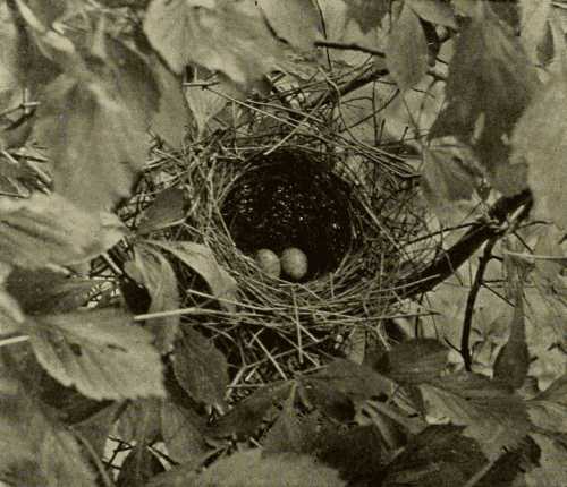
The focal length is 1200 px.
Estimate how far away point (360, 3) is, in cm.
50.6
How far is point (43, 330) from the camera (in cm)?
48.9
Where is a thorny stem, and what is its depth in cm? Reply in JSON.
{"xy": [472, 302], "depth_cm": 65.5}
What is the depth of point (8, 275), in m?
0.510
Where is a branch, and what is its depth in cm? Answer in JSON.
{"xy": [465, 246], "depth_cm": 68.1}
